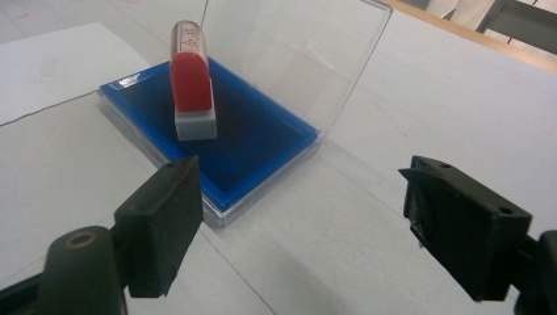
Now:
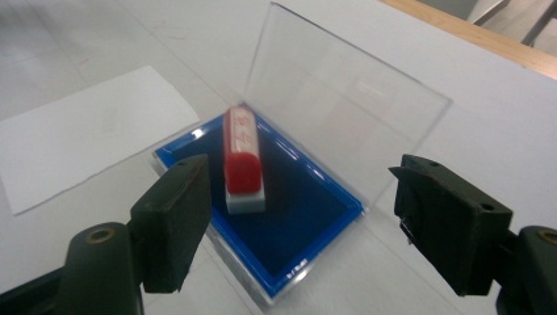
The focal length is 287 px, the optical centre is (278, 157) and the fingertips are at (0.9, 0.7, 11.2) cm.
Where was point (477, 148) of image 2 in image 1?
[423, 95]
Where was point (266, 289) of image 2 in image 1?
[217, 206]
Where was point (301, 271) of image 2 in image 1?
[254, 189]
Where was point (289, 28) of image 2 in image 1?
out of view
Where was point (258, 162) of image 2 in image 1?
[207, 71]
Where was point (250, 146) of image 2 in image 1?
[197, 50]
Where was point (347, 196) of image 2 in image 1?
[300, 124]
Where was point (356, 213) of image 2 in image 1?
[310, 139]
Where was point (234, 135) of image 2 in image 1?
[180, 41]
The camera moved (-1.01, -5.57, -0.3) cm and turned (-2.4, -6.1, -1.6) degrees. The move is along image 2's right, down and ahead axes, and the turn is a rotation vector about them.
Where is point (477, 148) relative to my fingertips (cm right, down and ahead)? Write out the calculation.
Same point in image 1: (423, 95)
Lens distortion: small
Without the rotation = (423, 95) rotated by (2.4, 6.1, 1.6) degrees = (467, 83)
Parallax in y = 83 - 148 = -65 px
Pixels from centre = 83 - 157 = -74 px
Depth = (focal length * move down - pixels from centre * move ahead) / parallax = (287 * (-5.57) - (-74) * (-0.3)) / (-65) = (-1598.59 - 22.2) / (-65) = -1620.79 / (-65) = 24.9 cm
Right of the camera: about 17.5 cm
Down from the camera: about -0.7 cm
From the fingertips = (right, down, depth) - fingertips = (17.5, -0.7, 24.9) - (0.9, 0.7, 11.2) = (16.6, -1.4, 13.7) cm
Between the fingers? no
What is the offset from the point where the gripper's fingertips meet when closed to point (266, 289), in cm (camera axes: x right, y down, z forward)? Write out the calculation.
Same point in image 1: (217, 206)
Lens distortion: small
Without the rotation = (217, 206) rotated by (2.4, 6.1, 1.6) degrees = (247, 192)
Parallax in y = 192 - 289 = -97 px
Pixels from centre = 192 - 157 = 35 px
Depth = (focal length * move down - pixels from centre * move ahead) / parallax = (287 * (-5.57) - 35 * (-0.3)) / (-97) = (-1598.59 - (-10.5)) / (-97) = -1588.09 / (-97) = 16.4 cm
Right of the camera = (x - centre x) * depth / focal length = (266 - 278) * 16.4 / 287 = -0.7 cm
Down from the camera = (y - centre y) * depth / focal length = (289 - 157) * 16.4 / 287 = 7.5 cm
From the fingertips = (right, down, depth) - fingertips = (-0.7, 7.5, 16.4) - (0.9, 0.7, 11.2) = (-1.6, 6.8, 5.2) cm
Between the fingers? no
